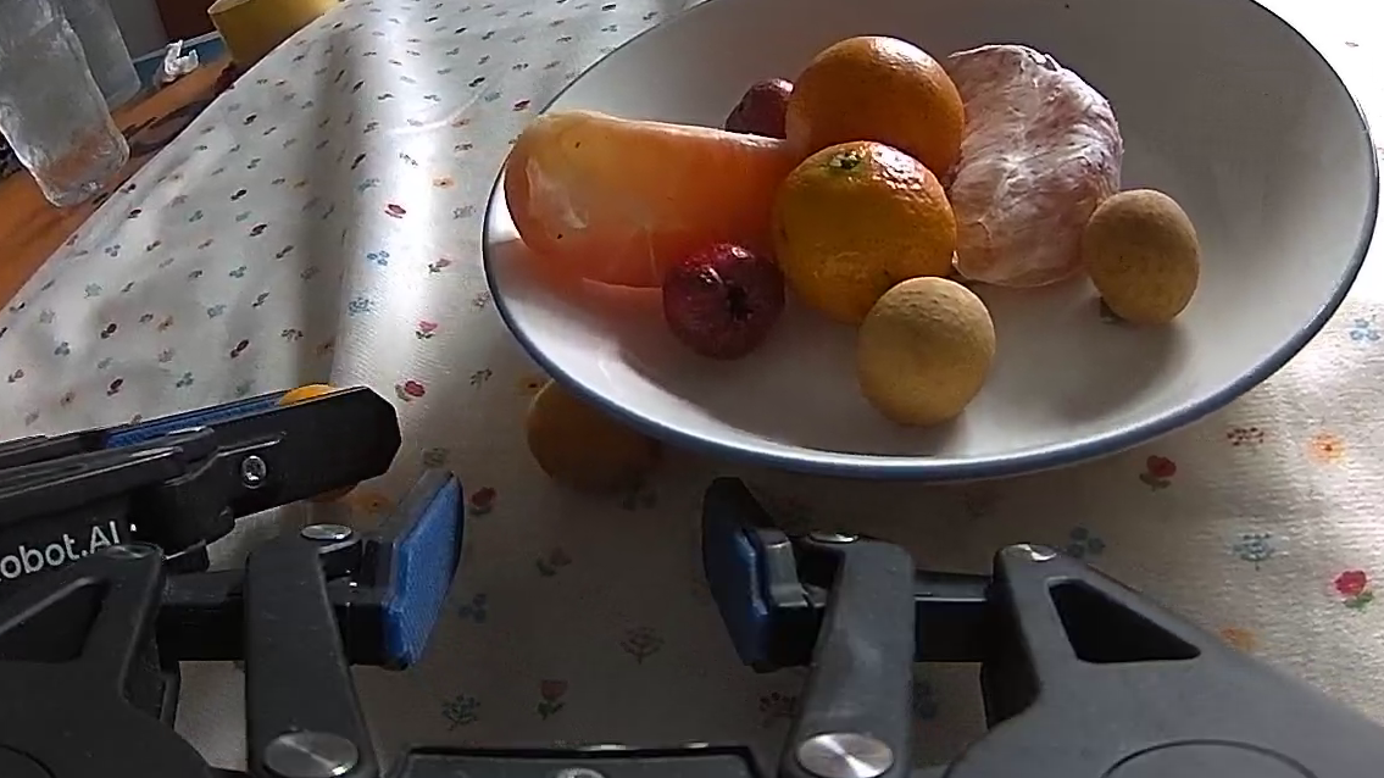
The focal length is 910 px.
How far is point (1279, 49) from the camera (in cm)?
16.4
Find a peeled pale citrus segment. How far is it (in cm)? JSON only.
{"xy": [1043, 139], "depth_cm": 18.6}
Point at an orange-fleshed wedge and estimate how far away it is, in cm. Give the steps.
Position in the image: (610, 200)
Edge pixels: (635, 285), (658, 123)
Apparent size = sqrt((658 - 635)**2 + (285 - 123)**2) = 164 px
Physical size ~ 3.5 cm
Depth = focal length * physical size / apparent size = 910 * 3.5 / 164 = 19.4 cm
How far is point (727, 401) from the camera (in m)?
0.176
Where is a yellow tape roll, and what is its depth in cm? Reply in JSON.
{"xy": [263, 12], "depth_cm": 51.4}
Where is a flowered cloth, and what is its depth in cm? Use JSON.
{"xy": [1341, 518], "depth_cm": 11.3}
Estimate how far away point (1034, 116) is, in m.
0.194
